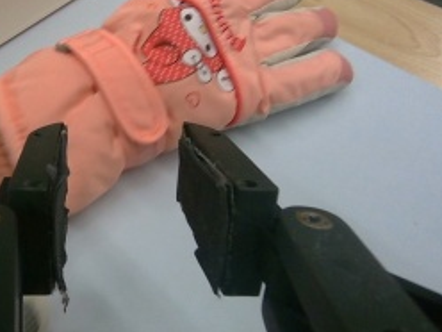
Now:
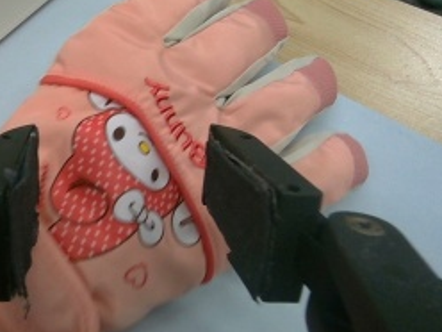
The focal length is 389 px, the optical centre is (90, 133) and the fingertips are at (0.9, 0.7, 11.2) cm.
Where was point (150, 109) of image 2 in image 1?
[208, 9]
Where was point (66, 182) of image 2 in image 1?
[152, 44]
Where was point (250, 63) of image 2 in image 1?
out of view
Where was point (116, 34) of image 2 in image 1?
out of view
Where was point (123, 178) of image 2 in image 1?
[189, 41]
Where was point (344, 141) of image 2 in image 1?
[338, 57]
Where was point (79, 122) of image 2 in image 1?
[163, 8]
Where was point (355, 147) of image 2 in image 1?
[345, 58]
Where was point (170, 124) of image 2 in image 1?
[219, 21]
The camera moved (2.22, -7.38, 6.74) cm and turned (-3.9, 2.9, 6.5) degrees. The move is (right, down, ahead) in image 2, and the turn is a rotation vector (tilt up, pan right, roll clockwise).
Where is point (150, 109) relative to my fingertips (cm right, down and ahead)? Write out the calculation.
Match in image 1: (208, 9)
Lens distortion: small
Without the rotation = (208, 9) rotated by (3.9, -2.9, -6.5) degrees = (173, -31)
Disparity in y = -31 - 109 = -140 px
Pixels from centre = -31 - 133 = -164 px
Depth = (focal length * move down - pixels from centre * move ahead) / disparity = (389 * (-7.38) - (-164) * 6.74) / (-140) = (-2870.82 - (-1105.36)) / (-140) = -1765.46 / (-140) = 12.6 cm
Right of the camera = (x - centre x) * depth / focal length = (150 - 90) * 12.6 / 389 = 1.9 cm
Down from the camera = (y - centre y) * depth / focal length = (109 - 133) * 12.6 / 389 = -0.8 cm
Offset = (right, down, depth) - fingertips = (1.9, -0.8, 12.6) - (0.9, 0.7, 11.2) = (1.0, -1.5, 1.4) cm
If I closed now, would that point be between the fingertips? no
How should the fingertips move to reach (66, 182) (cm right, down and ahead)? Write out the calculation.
Match in image 1: (152, 44)
Lens distortion: small
Without the rotation = (152, 44) rotated by (3.9, -2.9, -6.5) degrees = (121, 11)
Disparity in y = 11 - 182 = -171 px
Pixels from centre = 11 - 133 = -122 px
Depth = (focal length * move down - pixels from centre * move ahead) / disparity = (389 * (-7.38) - (-122) * 6.74) / (-171) = (-2870.82 - (-822.28)) / (-171) = -2048.54 / (-171) = 12.0 cm
Right of the camera = (x - centre x) * depth / focal length = (66 - 90) * 12.0 / 389 = -0.7 cm
Down from the camera = (y - centre y) * depth / focal length = (182 - 133) * 12.0 / 389 = 1.5 cm
Offset = (right, down, depth) - fingertips = (-0.7, 1.5, 12.0) - (0.9, 0.7, 11.2) = (-1.6, 0.8, 0.8) cm
If I closed now, would that point be between the fingertips? maybe
